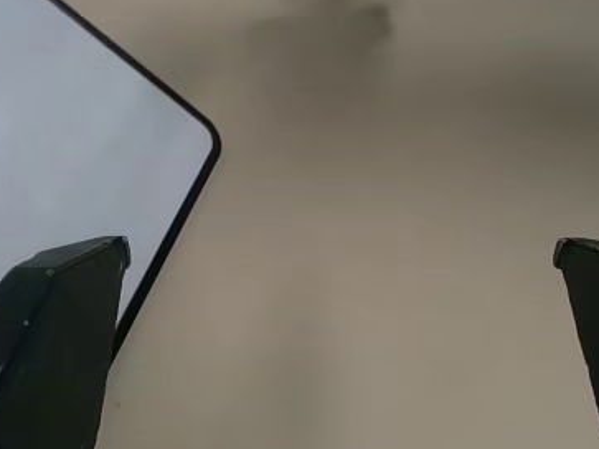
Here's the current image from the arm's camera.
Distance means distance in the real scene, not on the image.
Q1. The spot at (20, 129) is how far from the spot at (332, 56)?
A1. Approx. 18.2 cm.

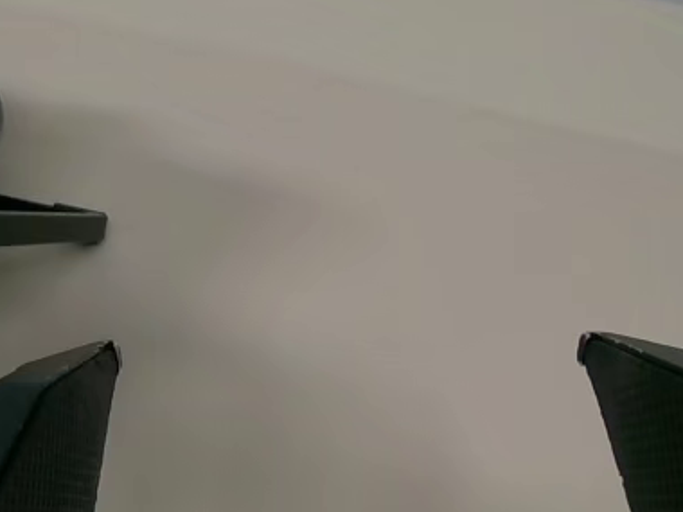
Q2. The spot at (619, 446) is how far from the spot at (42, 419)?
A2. Approx. 7.3 cm.

